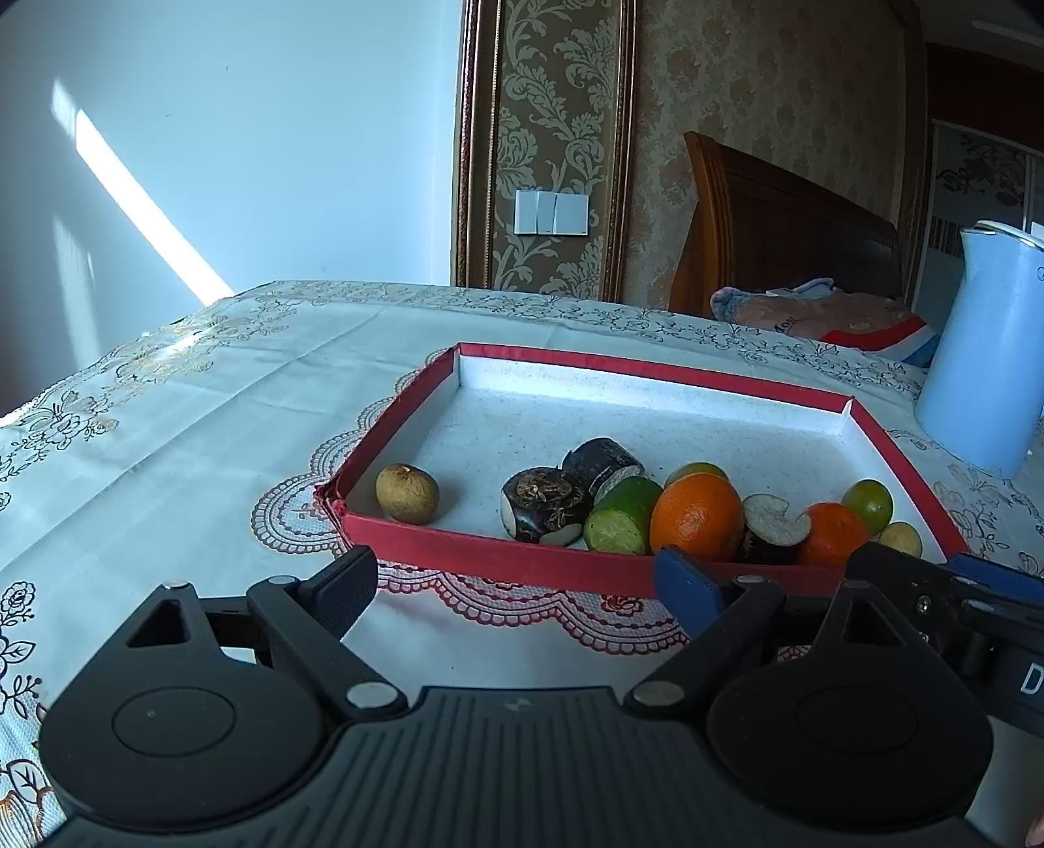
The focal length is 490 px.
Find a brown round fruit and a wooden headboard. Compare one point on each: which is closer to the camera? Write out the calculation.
Brown round fruit: at (408, 493), depth ~ 21.8 cm
Wooden headboard: at (767, 227), depth ~ 117.9 cm
Depths: 21.8 < 117.9
Closer: brown round fruit
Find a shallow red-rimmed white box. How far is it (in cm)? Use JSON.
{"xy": [487, 413], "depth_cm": 33.1}
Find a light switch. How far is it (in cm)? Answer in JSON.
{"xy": [571, 207], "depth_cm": 93.1}
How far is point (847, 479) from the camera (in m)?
0.278
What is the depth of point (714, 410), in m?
0.341
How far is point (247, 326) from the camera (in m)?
0.496
